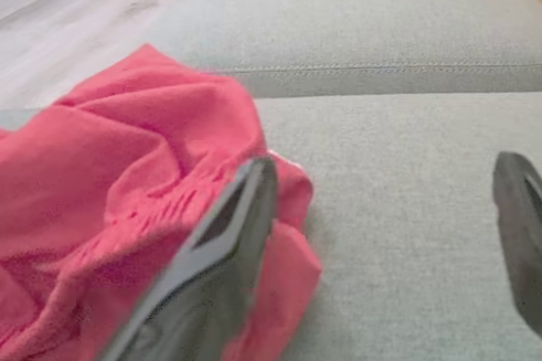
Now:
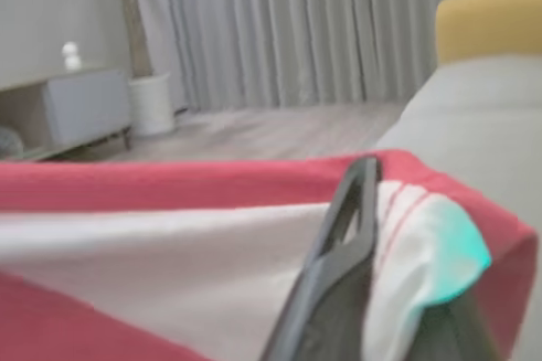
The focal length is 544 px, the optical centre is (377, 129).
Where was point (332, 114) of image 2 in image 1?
out of view
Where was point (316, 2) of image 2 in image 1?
out of view
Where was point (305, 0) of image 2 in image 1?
out of view
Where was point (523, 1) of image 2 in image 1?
out of view
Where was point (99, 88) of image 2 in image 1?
out of view
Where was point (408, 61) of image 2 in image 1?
out of view
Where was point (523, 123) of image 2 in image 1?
out of view
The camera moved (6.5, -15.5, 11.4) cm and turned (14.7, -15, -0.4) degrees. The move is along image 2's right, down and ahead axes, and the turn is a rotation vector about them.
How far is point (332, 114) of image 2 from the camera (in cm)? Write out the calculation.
Match in image 1: out of view, so can't triangulate
Depth ≈ 343.6 cm
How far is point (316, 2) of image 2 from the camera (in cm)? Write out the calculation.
Match in image 1: out of view, so can't triangulate
Depth ≈ 365.0 cm
